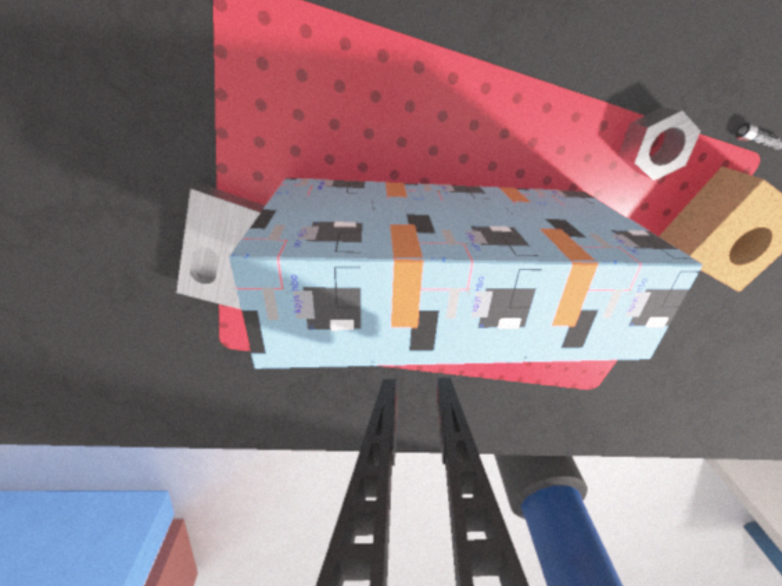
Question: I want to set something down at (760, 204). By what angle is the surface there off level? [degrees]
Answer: 0

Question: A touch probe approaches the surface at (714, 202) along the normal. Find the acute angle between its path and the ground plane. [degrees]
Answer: 0

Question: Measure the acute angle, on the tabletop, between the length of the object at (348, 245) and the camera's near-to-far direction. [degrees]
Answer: 84

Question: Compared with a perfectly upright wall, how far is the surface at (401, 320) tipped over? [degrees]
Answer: 90

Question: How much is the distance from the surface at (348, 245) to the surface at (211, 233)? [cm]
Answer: 11

